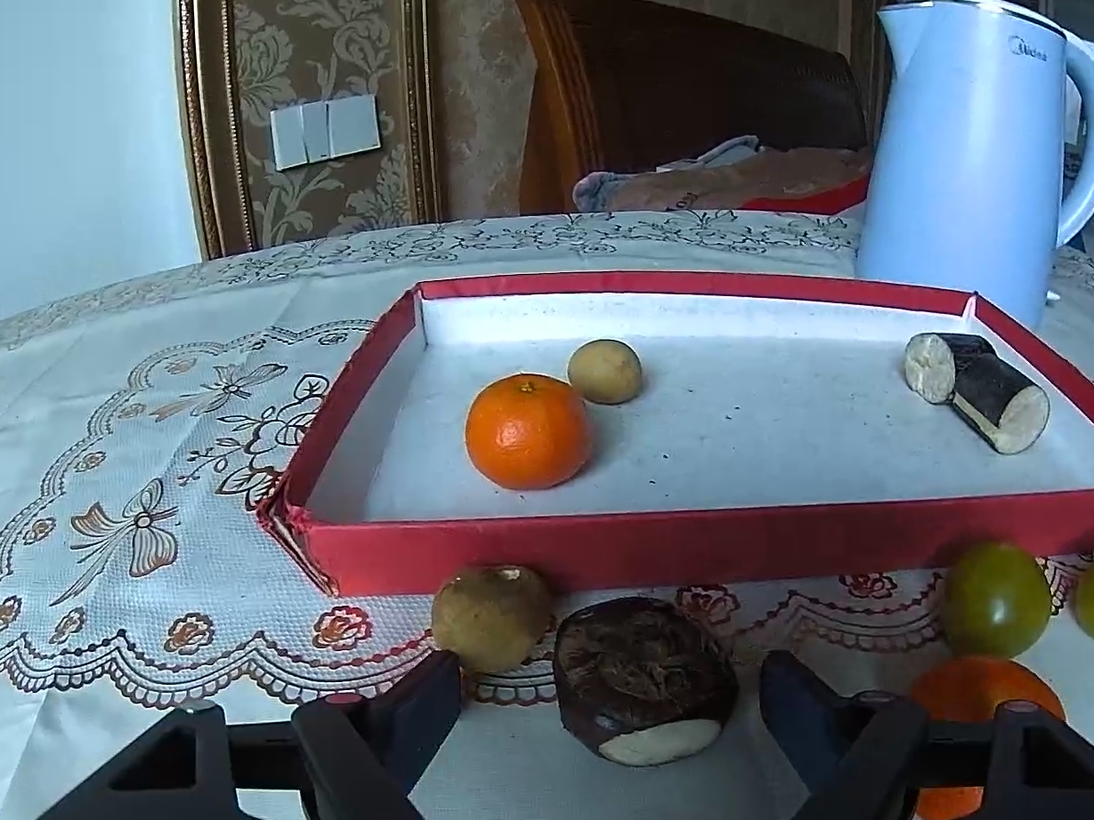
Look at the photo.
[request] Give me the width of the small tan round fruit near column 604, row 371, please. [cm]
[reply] 3.1 cm
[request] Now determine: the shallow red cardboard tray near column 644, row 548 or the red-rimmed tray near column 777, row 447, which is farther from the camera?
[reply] the red-rimmed tray
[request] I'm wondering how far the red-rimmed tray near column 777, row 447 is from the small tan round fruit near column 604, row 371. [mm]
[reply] 76 mm
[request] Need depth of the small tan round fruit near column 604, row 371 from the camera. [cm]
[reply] 27.0 cm
